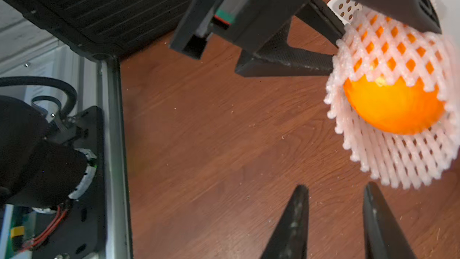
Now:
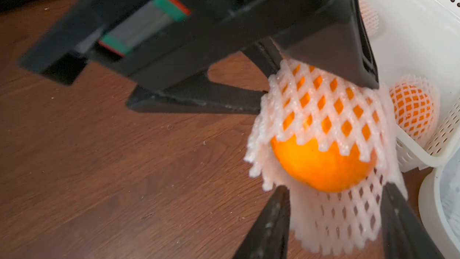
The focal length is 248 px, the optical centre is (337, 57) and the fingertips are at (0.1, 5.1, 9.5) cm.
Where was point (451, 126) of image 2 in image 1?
out of view
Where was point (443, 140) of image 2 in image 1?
out of view
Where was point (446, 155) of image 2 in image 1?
out of view
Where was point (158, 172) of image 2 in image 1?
[250, 163]
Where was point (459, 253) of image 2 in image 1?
out of view
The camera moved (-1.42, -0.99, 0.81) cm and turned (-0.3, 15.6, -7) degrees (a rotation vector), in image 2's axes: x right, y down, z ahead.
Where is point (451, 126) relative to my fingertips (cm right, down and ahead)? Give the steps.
Match in image 1: out of view, so can't triangulate
Depth by eye ≈ 28.8 cm
Right of the camera ≈ 13.3 cm
Down from the camera ≈ 7.5 cm
From the fingertips = (right, down, depth) − fingertips = (13.3, 7.5, 28.8) − (0.1, 5.1, 9.5) = (13.2, 2.4, 19.3) cm
Would closing now pinch that exact spot? no
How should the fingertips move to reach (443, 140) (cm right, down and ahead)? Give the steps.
Match in image 1: out of view, so can't triangulate
Depth by eye ≈ 27.5 cm
Right of the camera ≈ 11.8 cm
Down from the camera ≈ 8.6 cm
From the fingertips = (right, down, depth) − fingertips = (11.8, 8.6, 27.5) − (0.1, 5.1, 9.5) = (11.7, 3.5, 18.0) cm
Would closing now pinch that exact spot? no
